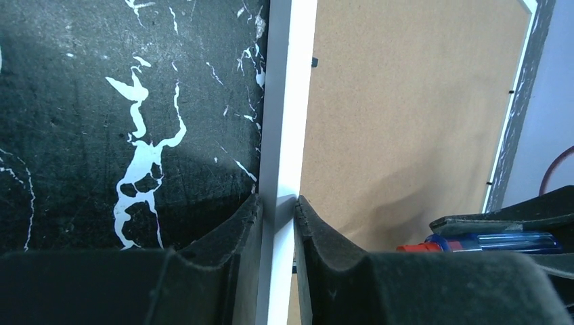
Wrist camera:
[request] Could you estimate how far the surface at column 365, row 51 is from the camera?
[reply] about 6.9 inches
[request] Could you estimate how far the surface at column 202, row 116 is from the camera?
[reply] about 4.8 inches
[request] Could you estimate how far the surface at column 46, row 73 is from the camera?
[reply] about 3.4 inches
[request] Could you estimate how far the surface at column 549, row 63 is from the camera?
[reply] about 22.0 inches
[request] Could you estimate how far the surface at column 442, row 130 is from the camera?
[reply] about 11.5 inches
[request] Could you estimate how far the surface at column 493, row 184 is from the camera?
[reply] about 20.6 inches
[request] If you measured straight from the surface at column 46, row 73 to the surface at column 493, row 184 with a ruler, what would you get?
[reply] about 25.0 inches
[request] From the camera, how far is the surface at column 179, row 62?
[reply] about 4.3 inches
